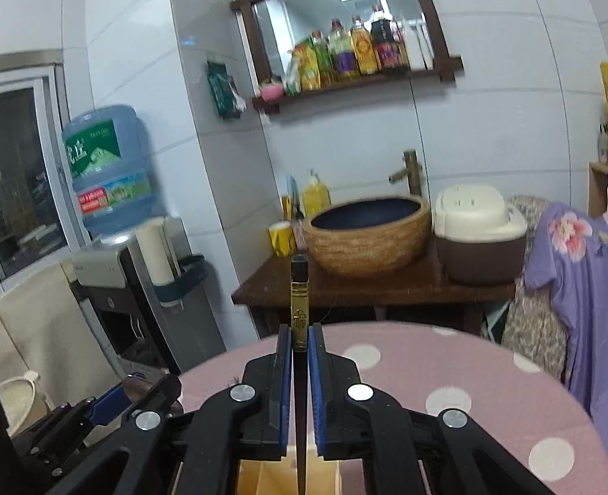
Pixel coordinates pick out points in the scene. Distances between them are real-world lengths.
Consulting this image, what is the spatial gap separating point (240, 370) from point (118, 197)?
597mm

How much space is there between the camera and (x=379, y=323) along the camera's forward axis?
0.61 meters

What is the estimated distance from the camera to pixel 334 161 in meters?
1.11

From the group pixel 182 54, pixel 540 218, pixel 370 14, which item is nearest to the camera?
pixel 540 218

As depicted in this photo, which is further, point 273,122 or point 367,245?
point 273,122

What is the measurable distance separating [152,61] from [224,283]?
30.72 inches

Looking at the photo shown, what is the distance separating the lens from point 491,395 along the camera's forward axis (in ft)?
1.16

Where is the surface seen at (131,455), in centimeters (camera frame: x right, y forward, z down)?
(-3.6, 4.5, 4.3)

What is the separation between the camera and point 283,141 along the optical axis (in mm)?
1148

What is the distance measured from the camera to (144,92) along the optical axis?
809 millimetres

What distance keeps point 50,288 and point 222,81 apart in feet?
2.92

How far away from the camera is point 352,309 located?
0.81m

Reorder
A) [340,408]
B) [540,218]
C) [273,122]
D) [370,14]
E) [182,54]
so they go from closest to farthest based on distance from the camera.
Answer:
[340,408] < [540,218] < [182,54] < [370,14] < [273,122]

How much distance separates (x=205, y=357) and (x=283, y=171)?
0.77 m

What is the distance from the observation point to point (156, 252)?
2.442ft

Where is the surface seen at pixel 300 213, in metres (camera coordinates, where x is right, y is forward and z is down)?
(-0.012, 1.151, -0.127)

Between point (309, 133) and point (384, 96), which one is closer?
point (384, 96)

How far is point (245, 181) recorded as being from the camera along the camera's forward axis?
1.03 m

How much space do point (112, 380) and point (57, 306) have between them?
0.36 metres

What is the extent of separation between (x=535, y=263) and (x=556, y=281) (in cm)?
7.1

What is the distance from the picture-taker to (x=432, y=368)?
45.2cm

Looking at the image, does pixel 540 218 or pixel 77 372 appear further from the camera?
pixel 77 372

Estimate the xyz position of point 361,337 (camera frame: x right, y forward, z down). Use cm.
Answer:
(11.4, 58.2, 17.7)
